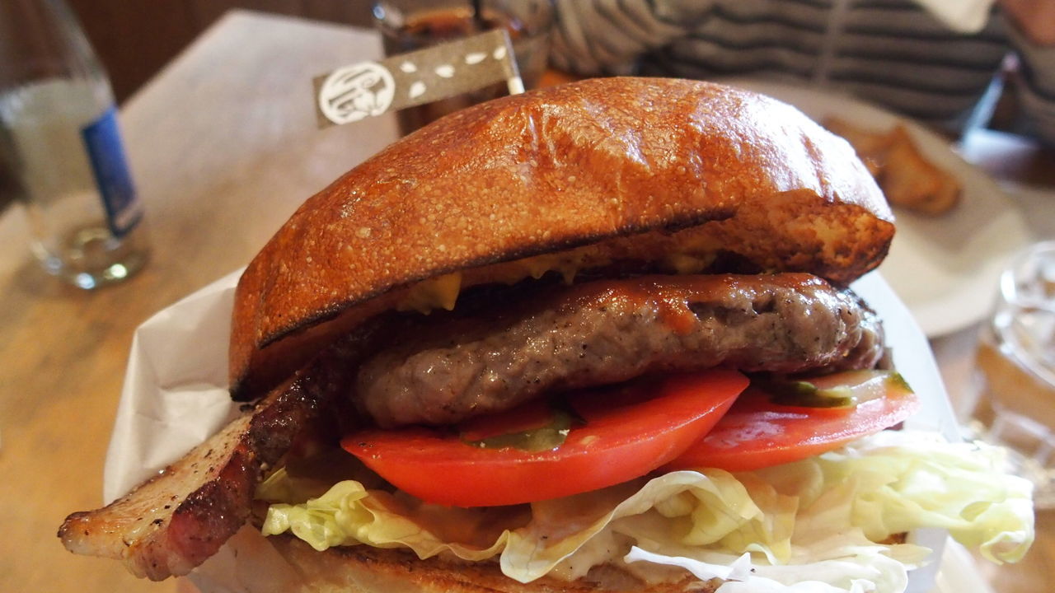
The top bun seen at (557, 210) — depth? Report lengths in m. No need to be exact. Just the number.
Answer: 0.16
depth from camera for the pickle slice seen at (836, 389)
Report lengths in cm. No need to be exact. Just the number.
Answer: 19
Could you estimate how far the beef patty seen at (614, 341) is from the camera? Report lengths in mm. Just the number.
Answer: 162
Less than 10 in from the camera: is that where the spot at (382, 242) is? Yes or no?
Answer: yes
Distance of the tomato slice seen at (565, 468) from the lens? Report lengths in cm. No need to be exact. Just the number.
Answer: 16
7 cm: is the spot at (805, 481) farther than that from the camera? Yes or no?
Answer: yes
